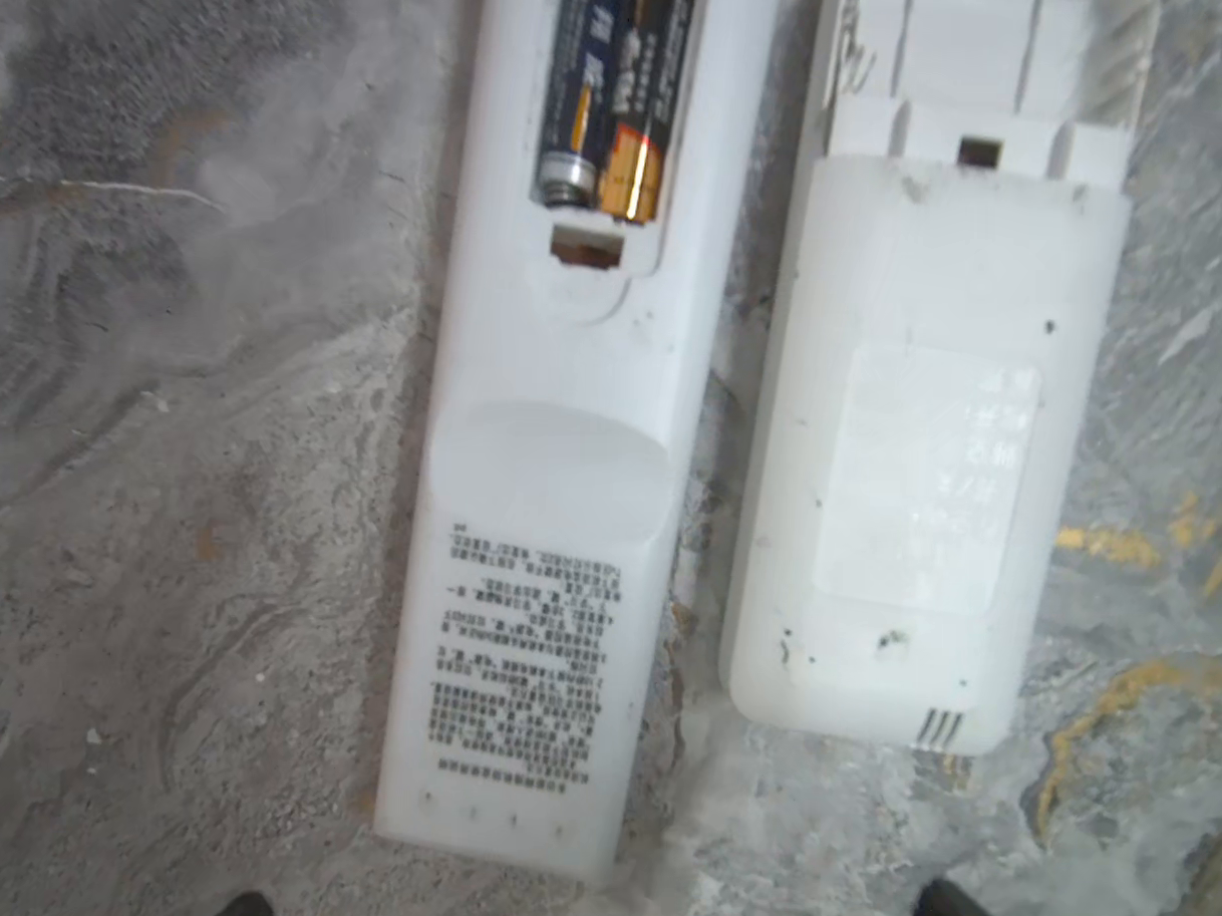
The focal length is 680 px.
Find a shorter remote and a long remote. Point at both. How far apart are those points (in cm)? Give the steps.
Shorter remote: at (931, 386), depth ≈ 11.3 cm
Long remote: at (546, 440), depth ≈ 11.8 cm
Offset across the image ≈ 6.6 cm
Depth offset = 11.8 − 11.3 = 0.5 cm
Straight-line distance = √(offset across the image² + depth offset²) = √(6.6² + 0.5²) = 6.6 cm
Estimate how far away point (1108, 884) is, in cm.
14.3
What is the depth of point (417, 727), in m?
0.128
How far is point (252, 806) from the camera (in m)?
0.151
